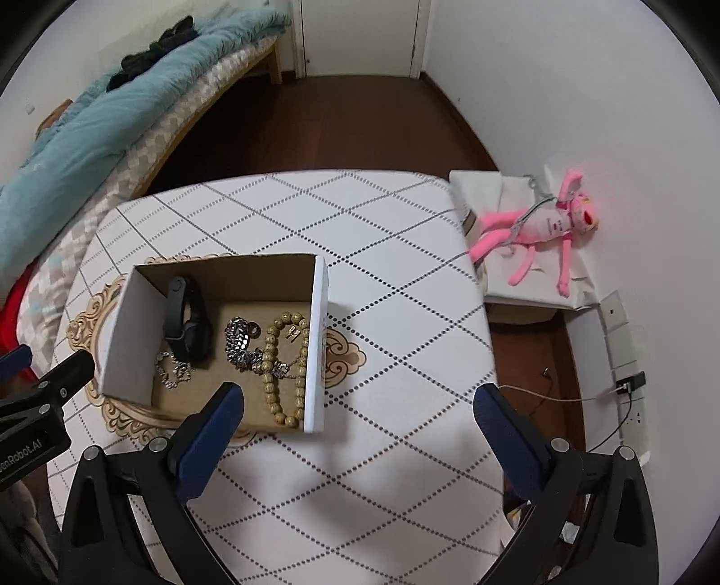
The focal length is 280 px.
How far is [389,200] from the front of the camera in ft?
1.005

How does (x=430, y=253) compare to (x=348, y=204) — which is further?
(x=348, y=204)

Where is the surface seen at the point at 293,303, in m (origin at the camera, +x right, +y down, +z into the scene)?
(-0.058, -0.003, 0.245)

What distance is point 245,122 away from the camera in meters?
1.167

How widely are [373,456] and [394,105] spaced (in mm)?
1665

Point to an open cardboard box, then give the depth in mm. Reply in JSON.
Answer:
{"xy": [128, 333], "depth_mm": 176}

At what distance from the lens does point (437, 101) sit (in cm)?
134.6

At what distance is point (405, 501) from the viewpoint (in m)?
0.176

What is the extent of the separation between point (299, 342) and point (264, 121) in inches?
56.77

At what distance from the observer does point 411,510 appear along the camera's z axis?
0.568 feet

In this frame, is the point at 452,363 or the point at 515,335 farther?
the point at 515,335

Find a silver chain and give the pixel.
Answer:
(241,340)

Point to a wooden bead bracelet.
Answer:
(281, 365)

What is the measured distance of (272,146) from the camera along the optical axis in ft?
3.445

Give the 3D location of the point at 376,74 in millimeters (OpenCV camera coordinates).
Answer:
(136, -1710, 1519)

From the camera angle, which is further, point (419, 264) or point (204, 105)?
point (204, 105)

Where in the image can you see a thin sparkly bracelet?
(173,371)

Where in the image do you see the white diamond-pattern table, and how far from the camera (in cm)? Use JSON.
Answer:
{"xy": [383, 216], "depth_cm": 29.5}

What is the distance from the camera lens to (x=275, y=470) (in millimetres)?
185

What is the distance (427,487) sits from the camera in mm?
181

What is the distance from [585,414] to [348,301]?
28.42 inches

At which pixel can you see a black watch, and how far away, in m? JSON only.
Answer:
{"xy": [187, 324], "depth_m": 0.200}

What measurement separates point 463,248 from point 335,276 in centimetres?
14.1
